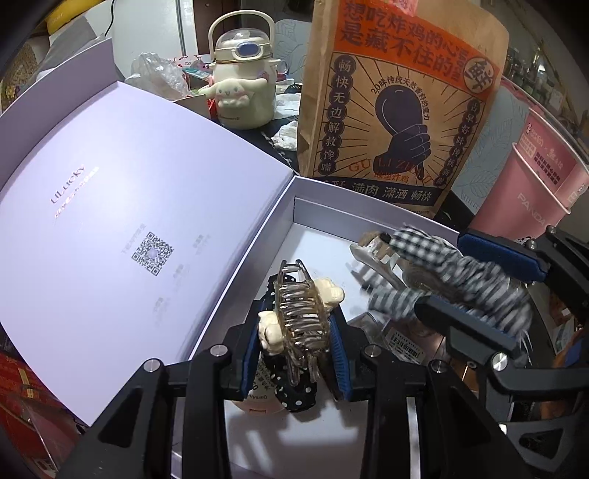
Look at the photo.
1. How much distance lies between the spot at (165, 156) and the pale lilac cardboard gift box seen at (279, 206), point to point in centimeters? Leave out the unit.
9.1
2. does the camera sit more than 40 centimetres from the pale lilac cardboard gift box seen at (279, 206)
No.
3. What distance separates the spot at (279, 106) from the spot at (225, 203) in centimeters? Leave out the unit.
32.1
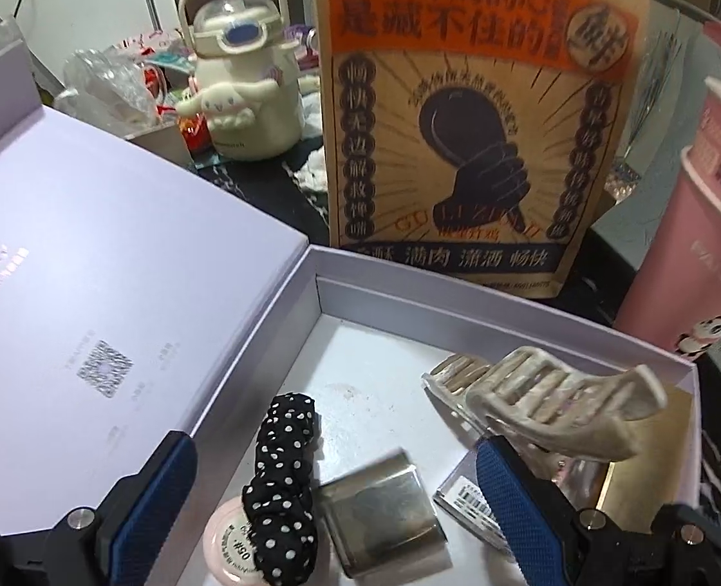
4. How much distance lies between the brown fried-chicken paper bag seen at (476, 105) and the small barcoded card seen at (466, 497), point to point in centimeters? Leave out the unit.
17.4
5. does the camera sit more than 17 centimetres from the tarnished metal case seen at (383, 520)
No.
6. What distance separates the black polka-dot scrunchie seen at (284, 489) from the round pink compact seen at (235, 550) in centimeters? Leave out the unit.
4.1
